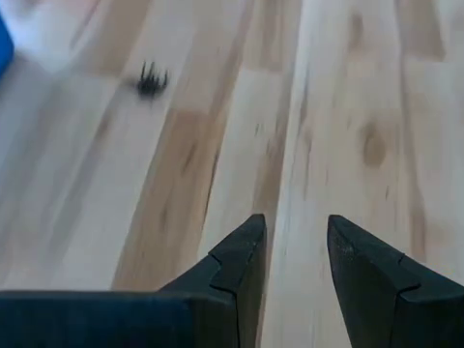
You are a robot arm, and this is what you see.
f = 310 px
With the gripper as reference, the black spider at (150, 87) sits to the left.
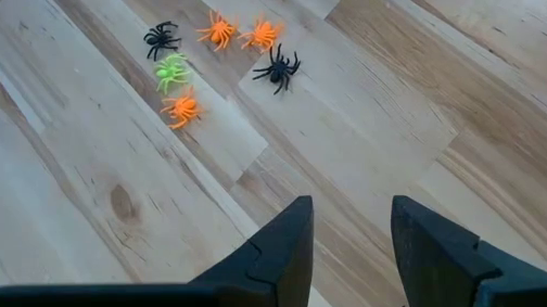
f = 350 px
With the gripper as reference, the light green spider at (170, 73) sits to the left.
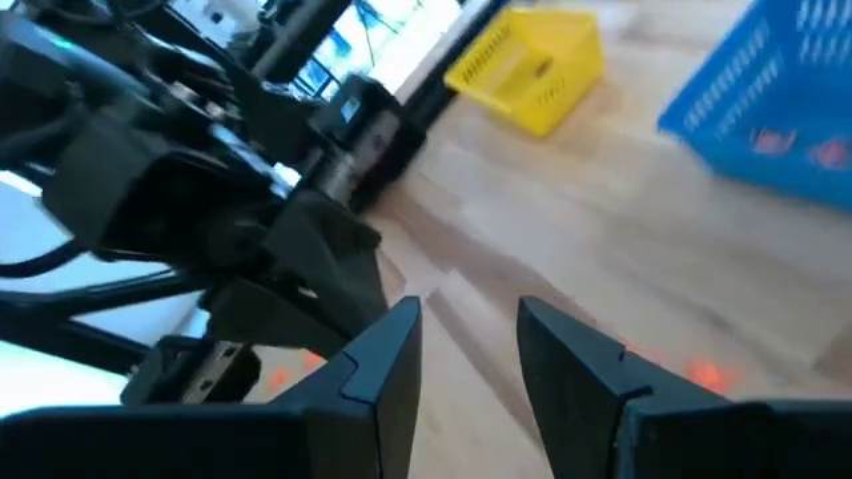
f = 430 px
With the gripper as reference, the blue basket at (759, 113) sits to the right.
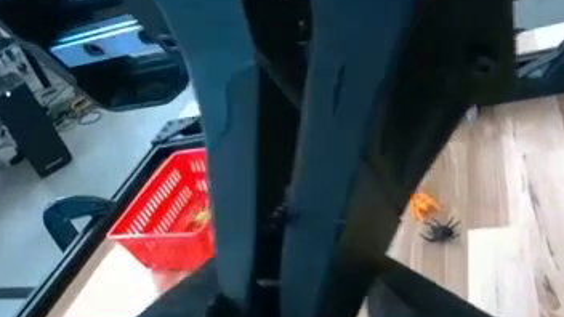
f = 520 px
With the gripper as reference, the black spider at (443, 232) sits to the right.
